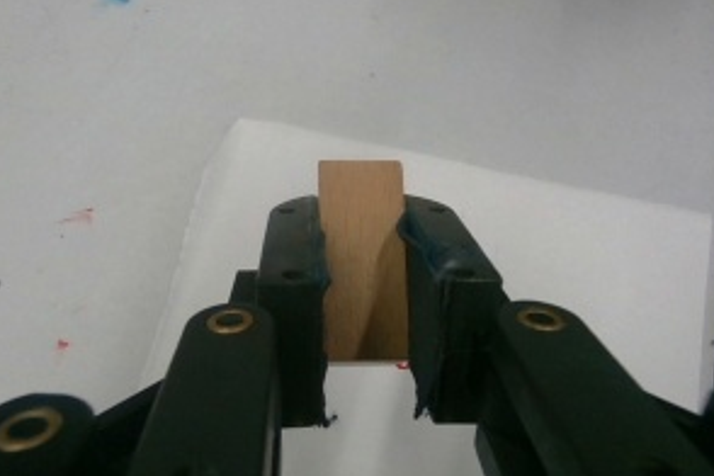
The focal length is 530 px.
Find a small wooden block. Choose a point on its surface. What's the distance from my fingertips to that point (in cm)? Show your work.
Where the fingertips would meet: at (353, 254), depth ≈ 10.8 cm
Small wooden block: at (360, 185), depth ≈ 10.6 cm
Forward = object depth - fingertip depth = 10.6 - 10.8 = -0.2 cm
Right of the fingertips ≈ 0.1 cm
Down from the fingertips ≈ -1.4 cm
Straight-line distance = sqrt(forward^2 + right^2 + down^2) = sqrt((-0.2)^2 + 0.1^2 + (-1.4)^2) = 1.4 cm
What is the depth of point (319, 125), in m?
0.180
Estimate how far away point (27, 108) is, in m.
0.192
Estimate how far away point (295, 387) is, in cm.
8.5
